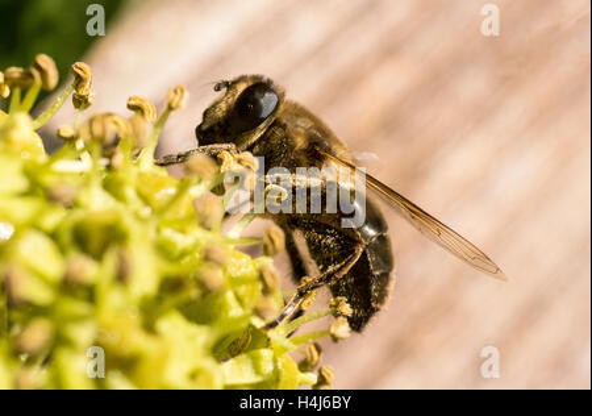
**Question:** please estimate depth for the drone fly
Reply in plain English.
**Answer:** Close to 6.0cm.

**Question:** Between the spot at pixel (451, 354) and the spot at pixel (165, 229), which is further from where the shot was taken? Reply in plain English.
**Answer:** Farther: the spot at pixel (451, 354)

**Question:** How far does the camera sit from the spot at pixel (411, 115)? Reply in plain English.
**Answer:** 7.5cm.

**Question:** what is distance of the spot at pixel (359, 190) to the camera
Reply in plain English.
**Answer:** Approximately 6.0cm.

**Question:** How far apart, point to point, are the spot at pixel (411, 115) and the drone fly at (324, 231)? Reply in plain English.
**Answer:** 1.7cm or so.

